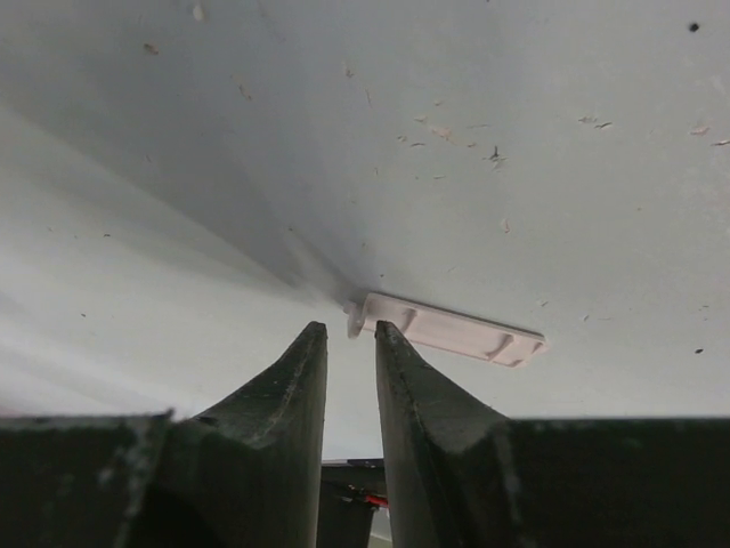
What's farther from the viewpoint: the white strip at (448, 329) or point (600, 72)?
white strip at (448, 329)

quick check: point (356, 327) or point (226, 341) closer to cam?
point (356, 327)

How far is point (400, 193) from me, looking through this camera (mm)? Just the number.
107

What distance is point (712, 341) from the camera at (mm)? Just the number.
131

